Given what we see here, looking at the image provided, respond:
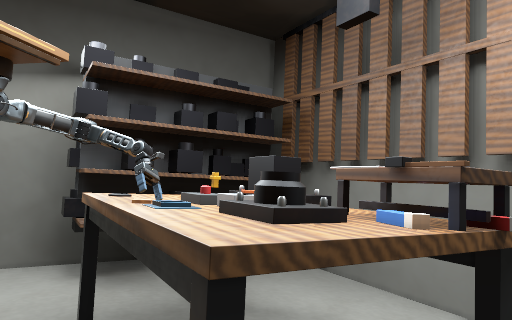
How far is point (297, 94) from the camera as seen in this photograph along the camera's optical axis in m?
3.90

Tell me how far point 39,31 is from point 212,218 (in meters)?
3.22

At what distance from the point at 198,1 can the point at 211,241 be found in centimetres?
356.0

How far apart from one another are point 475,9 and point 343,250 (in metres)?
2.51

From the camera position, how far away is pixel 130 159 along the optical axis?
2.93 m

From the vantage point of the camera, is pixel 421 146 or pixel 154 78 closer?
pixel 421 146

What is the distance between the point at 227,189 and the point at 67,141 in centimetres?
154.8

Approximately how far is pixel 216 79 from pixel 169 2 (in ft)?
3.15

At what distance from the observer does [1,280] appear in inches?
107.90

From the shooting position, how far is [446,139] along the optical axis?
2.45m

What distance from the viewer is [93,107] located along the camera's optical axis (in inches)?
110.17

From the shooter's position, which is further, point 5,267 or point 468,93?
point 5,267

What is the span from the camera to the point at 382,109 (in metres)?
2.93

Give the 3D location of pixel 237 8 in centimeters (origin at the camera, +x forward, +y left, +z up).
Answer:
(377.2, 19.1, 156.3)

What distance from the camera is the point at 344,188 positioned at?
125.1 centimetres

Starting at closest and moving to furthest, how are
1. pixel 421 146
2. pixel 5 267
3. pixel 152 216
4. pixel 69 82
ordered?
pixel 152 216 → pixel 421 146 → pixel 5 267 → pixel 69 82

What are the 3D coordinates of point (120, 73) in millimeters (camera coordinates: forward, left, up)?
(2911, 1079, 689)

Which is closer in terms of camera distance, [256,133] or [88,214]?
[88,214]

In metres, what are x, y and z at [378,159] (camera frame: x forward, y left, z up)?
(2.974, -0.996, 0.004)

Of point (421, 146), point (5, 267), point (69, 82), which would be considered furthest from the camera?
point (69, 82)

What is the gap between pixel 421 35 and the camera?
105.20 inches

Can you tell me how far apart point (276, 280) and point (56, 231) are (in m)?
2.01

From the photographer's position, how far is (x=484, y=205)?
2.33 meters
